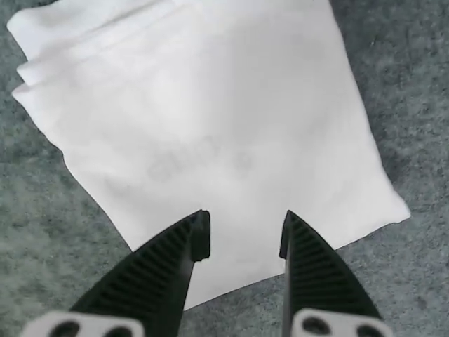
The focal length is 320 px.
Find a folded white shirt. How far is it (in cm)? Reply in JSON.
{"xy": [211, 119], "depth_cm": 16.5}
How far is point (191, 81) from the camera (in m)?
0.159
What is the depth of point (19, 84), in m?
0.165
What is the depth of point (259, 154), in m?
0.171
